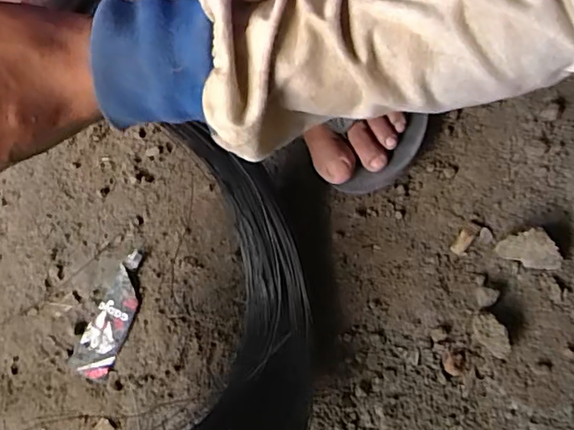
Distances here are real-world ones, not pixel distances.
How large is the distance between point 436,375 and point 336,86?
27.2 cm

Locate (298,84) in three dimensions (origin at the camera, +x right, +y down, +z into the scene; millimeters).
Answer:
(5, -59, 256)

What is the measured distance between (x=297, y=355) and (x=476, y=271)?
160mm

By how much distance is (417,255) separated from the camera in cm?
46.2

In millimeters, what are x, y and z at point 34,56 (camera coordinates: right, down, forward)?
(-110, -69, 245)

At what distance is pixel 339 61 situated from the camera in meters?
0.25

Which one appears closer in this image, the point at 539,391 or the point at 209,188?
the point at 539,391

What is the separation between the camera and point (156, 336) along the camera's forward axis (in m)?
0.46

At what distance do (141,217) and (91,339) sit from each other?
108mm

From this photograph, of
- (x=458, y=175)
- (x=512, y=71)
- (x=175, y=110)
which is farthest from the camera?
(x=458, y=175)

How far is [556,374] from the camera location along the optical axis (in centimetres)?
42.9

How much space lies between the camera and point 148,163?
0.49 metres

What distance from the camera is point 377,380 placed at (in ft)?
1.44

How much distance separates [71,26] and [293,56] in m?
0.10

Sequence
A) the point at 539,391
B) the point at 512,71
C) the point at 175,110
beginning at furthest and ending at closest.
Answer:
the point at 539,391, the point at 175,110, the point at 512,71

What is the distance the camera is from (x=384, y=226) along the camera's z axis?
1.542ft

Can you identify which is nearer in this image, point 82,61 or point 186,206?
point 82,61

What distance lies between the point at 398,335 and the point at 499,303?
83 millimetres

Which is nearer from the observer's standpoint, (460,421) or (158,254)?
(460,421)

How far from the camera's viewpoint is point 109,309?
463mm

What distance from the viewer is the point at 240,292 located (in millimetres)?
463

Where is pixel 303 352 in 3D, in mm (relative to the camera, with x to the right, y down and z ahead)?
(12, 103, 421)

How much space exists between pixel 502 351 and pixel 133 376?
0.950ft
